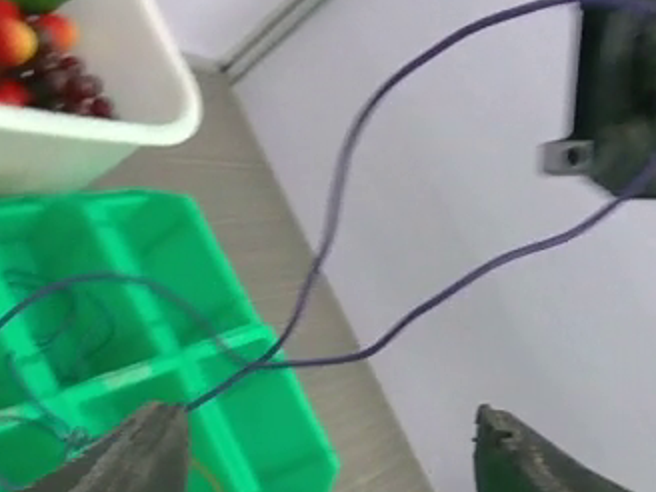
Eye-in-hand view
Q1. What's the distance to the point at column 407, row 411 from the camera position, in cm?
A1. about 97.6 cm

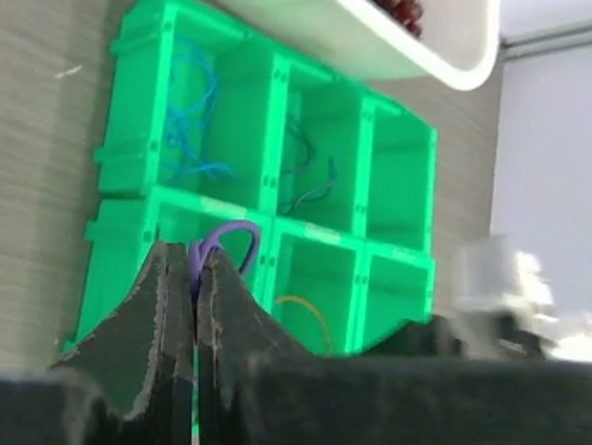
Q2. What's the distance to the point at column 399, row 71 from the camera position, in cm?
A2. about 64.1 cm

